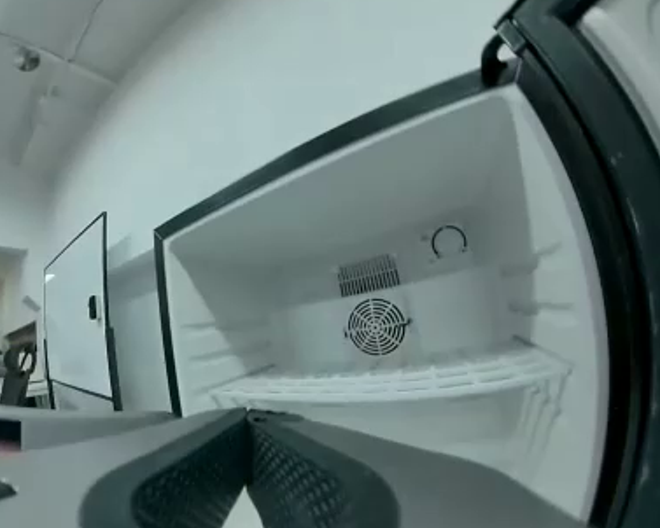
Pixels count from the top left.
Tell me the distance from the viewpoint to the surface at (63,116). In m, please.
1.398 m
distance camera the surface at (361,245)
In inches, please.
15.8 in
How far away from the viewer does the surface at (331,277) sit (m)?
0.411 m
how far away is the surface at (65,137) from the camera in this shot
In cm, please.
157.5 cm
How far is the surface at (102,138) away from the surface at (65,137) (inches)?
35.9 in
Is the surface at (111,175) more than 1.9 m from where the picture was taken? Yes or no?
No
